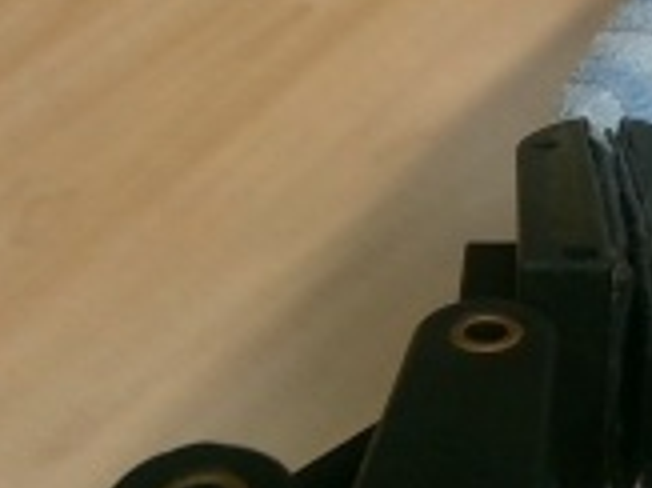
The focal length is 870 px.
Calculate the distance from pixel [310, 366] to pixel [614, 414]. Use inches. Roughly 6.5 inches.
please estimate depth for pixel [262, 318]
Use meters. Roughly 0.252 meters.
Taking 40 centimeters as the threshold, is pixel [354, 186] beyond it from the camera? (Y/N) N.
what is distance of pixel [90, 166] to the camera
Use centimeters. Roughly 28.0 centimeters.
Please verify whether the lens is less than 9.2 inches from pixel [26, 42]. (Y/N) N.
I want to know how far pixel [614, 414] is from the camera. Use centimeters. Roughly 8.4 centimeters.
